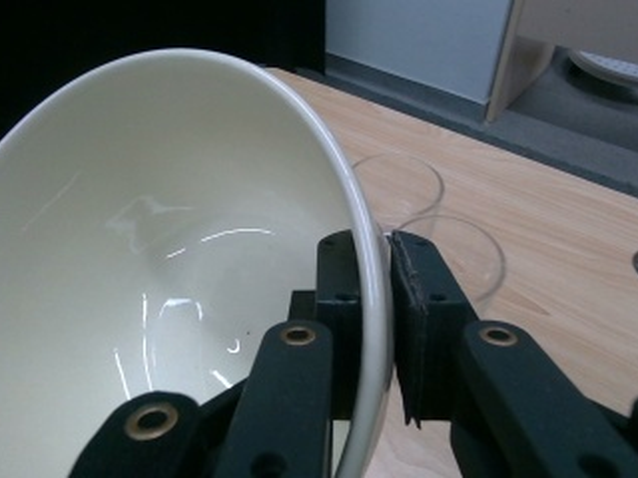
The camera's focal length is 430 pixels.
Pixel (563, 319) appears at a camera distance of 32.3 centimetres.
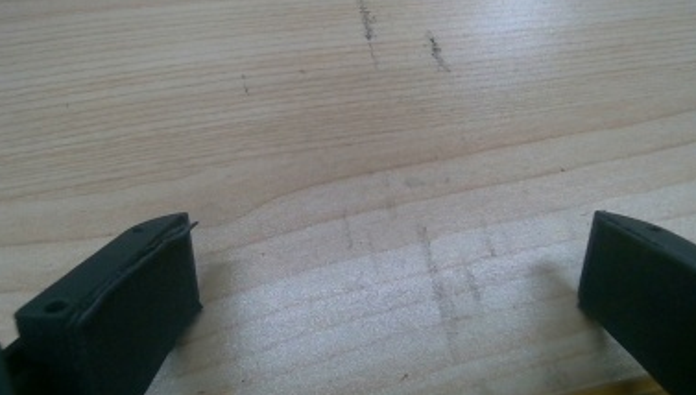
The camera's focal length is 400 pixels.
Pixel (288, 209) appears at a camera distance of 11.0 centimetres.
